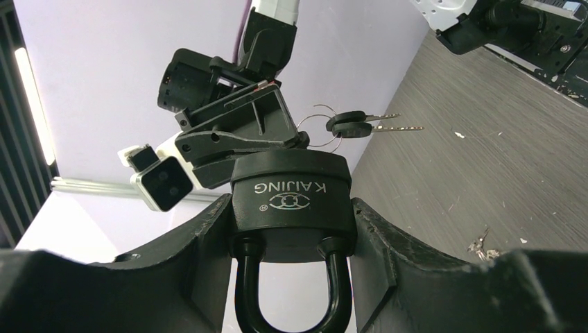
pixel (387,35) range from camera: 77 centimetres
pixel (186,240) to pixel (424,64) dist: 80 centimetres
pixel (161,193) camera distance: 28 centimetres
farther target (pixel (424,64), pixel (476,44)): pixel (424,64)
